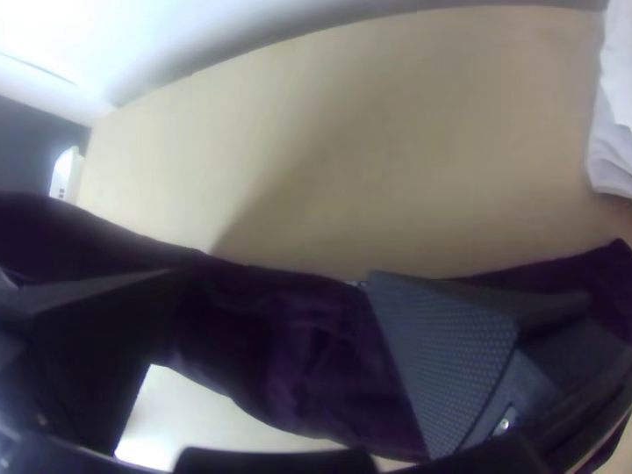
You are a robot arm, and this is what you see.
[request] What's the camera depth reading for the dark cloth seen at 293,351? Give it in m. No need to be exact.
[reply] Close to 0.22 m.
[request] Need depth of the surface at 206,46 from the camera. Give it in m. No need to be exact.
[reply] Around 0.56 m.
[request] depth from camera for the surface at 341,258
Give it in m. No need to be exact.
[reply] The depth is 0.25 m.
[request] Can you estimate how far the dark cloth seen at 293,351 is from the surface at 341,258? Give it in m. No need to be exact.
[reply] Roughly 0.08 m.
